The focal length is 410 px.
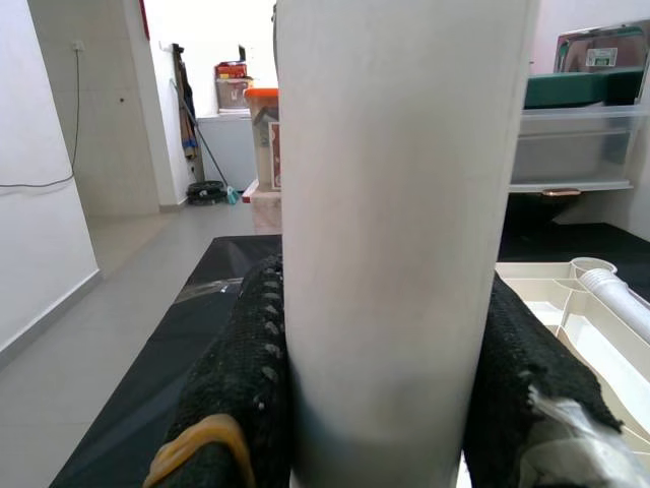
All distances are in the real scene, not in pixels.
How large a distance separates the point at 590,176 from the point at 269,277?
92.0 centimetres

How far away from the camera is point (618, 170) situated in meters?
0.81

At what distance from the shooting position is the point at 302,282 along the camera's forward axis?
2.34 inches

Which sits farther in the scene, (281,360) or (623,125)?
(623,125)

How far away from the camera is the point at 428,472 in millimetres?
66

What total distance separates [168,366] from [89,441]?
0.10 metres

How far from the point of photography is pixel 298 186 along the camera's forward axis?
0.06 m

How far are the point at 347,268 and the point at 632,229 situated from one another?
960 mm

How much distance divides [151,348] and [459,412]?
495 mm

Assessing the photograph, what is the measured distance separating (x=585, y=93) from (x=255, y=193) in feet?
2.70

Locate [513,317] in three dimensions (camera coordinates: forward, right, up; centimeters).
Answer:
(6.7, 3.0, -1.3)

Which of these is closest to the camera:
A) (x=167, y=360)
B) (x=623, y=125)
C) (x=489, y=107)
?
(x=489, y=107)

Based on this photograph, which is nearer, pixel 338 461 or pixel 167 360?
pixel 338 461

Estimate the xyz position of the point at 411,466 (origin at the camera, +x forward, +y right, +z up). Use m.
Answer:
(0.064, 0.013, -0.035)

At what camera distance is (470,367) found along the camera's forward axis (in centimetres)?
6.3

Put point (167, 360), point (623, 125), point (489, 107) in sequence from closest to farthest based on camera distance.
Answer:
point (489, 107), point (167, 360), point (623, 125)

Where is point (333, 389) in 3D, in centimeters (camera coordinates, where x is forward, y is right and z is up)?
(6.0, 0.1, -2.2)

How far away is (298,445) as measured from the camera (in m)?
0.07

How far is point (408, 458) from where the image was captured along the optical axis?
2.50 inches

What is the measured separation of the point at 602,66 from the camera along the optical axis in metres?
0.87

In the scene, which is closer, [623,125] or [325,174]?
[325,174]

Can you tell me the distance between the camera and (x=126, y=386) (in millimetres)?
427

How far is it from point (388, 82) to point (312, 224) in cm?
2.1
